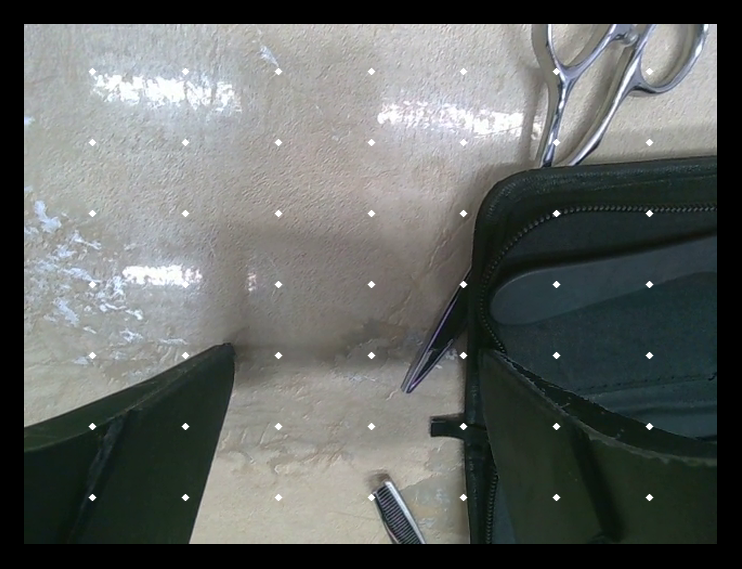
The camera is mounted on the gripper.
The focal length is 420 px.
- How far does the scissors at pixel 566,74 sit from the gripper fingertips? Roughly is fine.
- 11 cm
